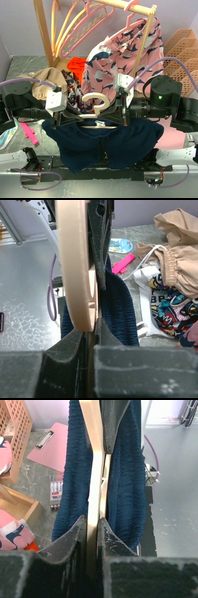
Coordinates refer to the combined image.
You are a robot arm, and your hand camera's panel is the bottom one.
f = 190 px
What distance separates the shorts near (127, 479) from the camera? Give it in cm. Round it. 18 cm or so.
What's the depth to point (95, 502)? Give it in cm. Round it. I'd say 13 cm.
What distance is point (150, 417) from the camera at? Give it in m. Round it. 0.78 m or so.
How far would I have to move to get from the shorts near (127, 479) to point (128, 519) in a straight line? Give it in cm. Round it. Looks like 4 cm.
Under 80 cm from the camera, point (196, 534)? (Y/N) Y
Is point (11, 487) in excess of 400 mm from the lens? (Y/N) Y
